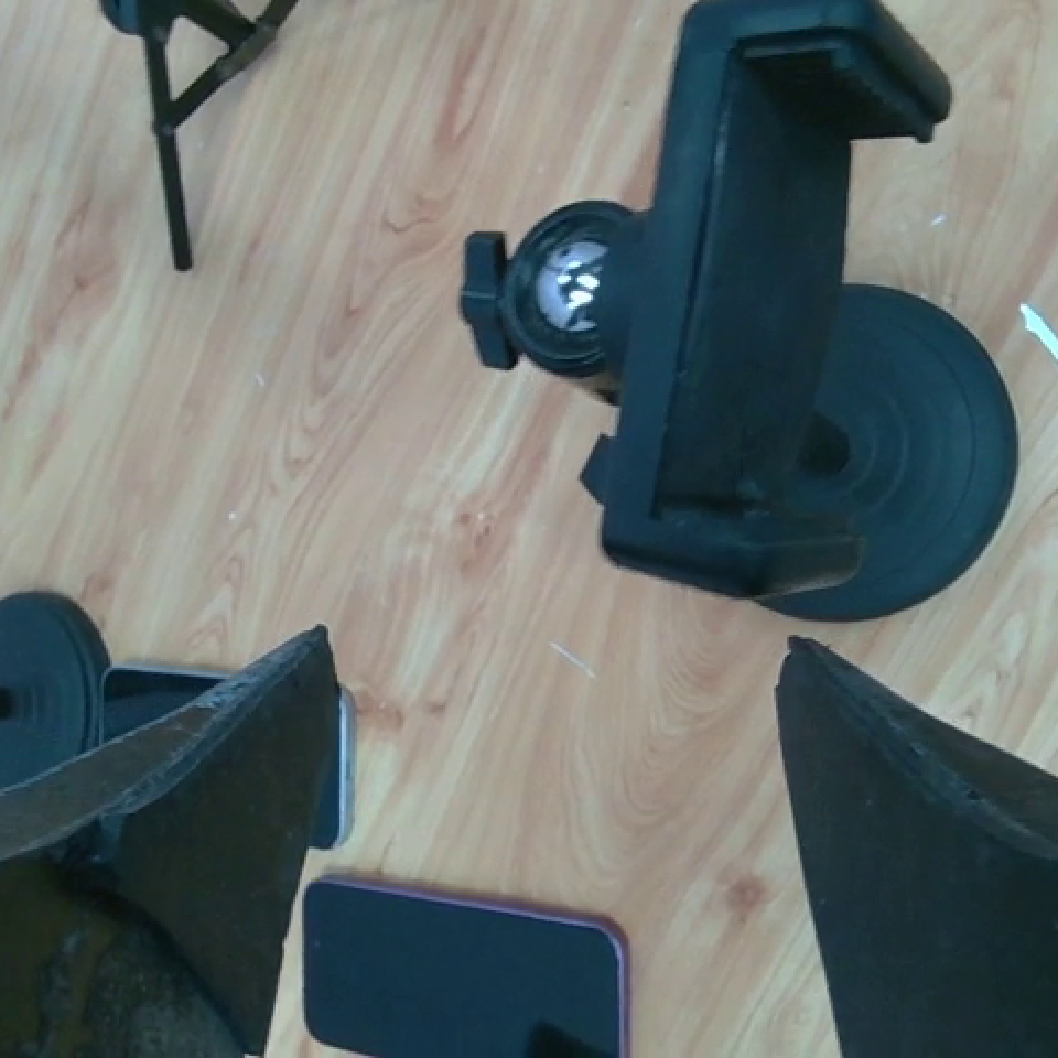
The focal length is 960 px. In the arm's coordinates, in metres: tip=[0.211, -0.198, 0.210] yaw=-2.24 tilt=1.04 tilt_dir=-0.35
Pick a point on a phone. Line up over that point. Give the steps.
Phone: pixel (441, 975)
Going straight down, the gripper lands at: (827, 628)
Gap right in the picture ≈ -0.150 m
Gap up in the picture ≈ -0.142 m
Picture right, in the arm's axes = (cos(yaw), sin(yaw)) = (cos(-2.24), sin(-2.24)) = (-0.620, -0.784)
Picture up, in the arm's axes = (-sin(yaw), cos(yaw)) = (0.784, -0.620)
Move = gap right · picture right + gap up · picture up = -0.150 · (-0.620, -0.784) + (-0.142) · (0.784, -0.620) = (-0.018, 0.206) m
Target = tip + move = (0.211, -0.198) + (-0.018, 0.206) = (0.193, 0.008) m
Distance to move = √((-0.018)² + 0.206²) = 0.207 m
Lined up already (within 0.02 m)? 0.207 ≥ 0.02, so no
